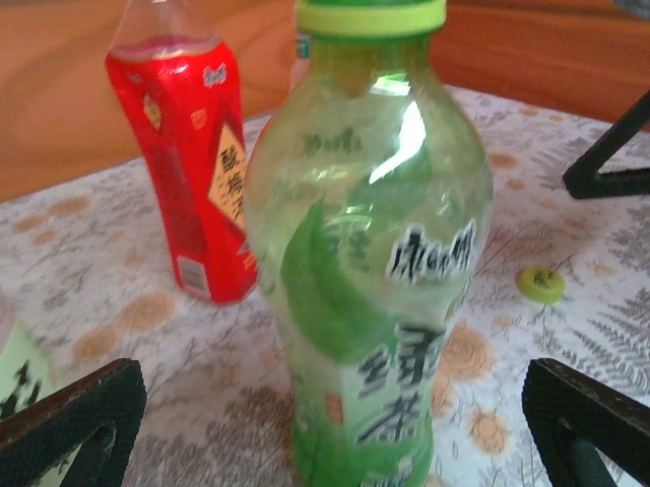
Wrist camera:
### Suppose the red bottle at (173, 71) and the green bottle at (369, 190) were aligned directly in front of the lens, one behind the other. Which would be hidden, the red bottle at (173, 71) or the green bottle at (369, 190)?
the red bottle

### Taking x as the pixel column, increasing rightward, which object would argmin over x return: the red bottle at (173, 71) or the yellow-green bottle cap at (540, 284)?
the red bottle

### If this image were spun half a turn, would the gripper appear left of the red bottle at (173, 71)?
yes

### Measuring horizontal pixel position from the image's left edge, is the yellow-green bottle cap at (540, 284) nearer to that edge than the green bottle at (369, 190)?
no

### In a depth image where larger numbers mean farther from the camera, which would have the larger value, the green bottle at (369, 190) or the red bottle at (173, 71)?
the red bottle

